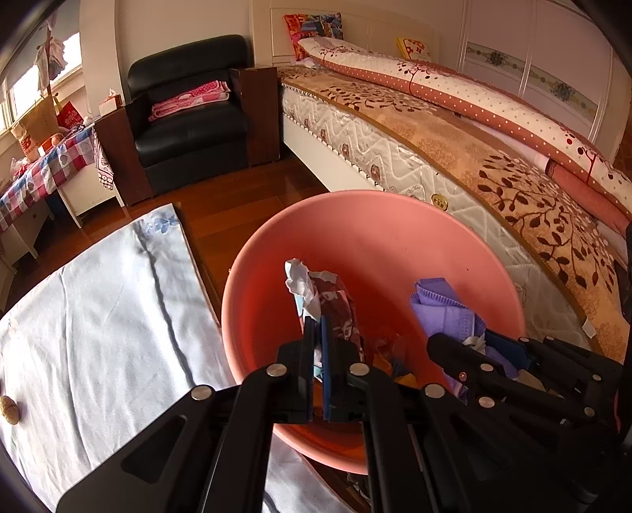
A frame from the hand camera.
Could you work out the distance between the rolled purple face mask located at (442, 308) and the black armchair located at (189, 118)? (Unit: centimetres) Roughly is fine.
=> 125
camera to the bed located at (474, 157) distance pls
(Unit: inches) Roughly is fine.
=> 15
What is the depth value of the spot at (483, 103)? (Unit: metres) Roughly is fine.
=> 0.42
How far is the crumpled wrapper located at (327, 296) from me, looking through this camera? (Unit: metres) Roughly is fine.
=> 0.14
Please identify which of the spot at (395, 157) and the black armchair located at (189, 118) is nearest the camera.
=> spot at (395, 157)
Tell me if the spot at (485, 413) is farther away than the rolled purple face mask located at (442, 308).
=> nope
